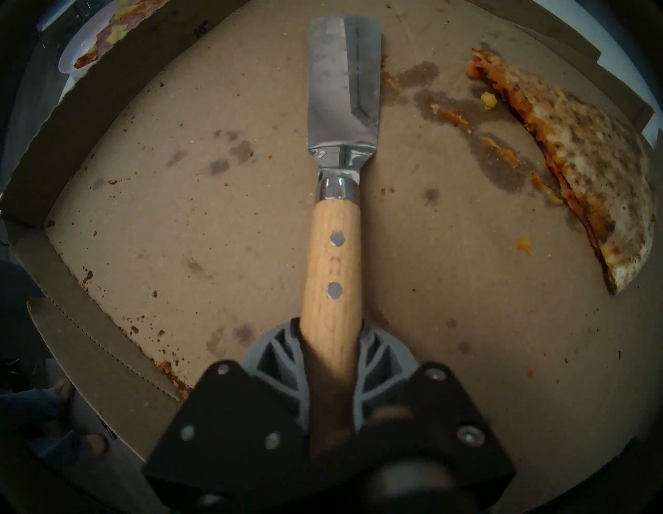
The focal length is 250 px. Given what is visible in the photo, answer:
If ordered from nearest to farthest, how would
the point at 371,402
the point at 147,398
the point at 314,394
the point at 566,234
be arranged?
the point at 371,402, the point at 314,394, the point at 147,398, the point at 566,234

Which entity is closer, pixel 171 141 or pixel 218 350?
pixel 218 350

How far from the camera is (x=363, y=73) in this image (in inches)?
5.87

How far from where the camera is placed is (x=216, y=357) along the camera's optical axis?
0.126 meters

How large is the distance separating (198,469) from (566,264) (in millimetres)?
203

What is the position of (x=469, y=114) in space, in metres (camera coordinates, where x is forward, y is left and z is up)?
(0.159, -0.098, 0.094)

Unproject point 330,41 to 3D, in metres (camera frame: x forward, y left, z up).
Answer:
(0.150, -0.002, 0.139)

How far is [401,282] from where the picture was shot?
0.439 feet

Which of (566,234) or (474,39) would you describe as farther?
(474,39)

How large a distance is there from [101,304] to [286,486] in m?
0.158

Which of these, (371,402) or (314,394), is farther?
(314,394)

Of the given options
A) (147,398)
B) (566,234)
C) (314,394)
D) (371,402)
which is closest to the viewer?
(371,402)

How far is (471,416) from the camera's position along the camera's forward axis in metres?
0.057

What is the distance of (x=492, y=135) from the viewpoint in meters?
0.155

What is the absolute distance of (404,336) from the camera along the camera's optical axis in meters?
0.128

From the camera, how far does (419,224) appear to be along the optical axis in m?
0.141

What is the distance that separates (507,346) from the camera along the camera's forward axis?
0.410 ft

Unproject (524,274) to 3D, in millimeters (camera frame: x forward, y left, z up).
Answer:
(134, -115, -14)

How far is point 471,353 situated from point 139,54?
0.298m

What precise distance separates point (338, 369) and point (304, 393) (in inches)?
0.98

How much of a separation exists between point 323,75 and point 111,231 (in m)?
0.167

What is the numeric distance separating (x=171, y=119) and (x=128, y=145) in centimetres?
3.6

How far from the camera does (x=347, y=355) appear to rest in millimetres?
96
